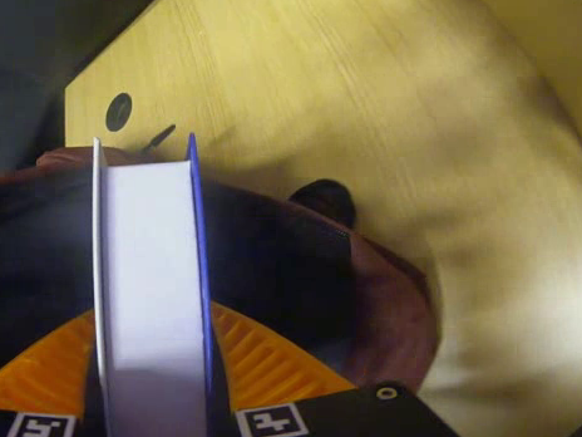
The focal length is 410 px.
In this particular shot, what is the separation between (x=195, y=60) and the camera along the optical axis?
40.2 centimetres

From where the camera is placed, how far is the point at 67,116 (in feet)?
1.751

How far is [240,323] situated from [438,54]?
0.258 metres

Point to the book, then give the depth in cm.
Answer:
(149, 328), 11.7 cm

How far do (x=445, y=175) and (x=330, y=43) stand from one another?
0.160 m

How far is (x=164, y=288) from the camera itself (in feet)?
0.394

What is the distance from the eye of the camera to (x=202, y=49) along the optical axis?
0.396m

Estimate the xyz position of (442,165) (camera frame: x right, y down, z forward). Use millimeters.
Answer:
(112, -36, 278)

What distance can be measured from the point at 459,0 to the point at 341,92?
135mm

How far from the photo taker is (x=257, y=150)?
35.9 cm

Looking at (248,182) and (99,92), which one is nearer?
(248,182)

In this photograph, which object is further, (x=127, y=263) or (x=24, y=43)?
(x=24, y=43)

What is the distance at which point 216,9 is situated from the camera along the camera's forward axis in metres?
0.387

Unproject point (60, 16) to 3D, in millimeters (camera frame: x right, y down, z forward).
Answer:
(-267, -277, 375)

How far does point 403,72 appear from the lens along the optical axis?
11.40 inches

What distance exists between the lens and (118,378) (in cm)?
10.9

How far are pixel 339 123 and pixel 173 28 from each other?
0.867 ft
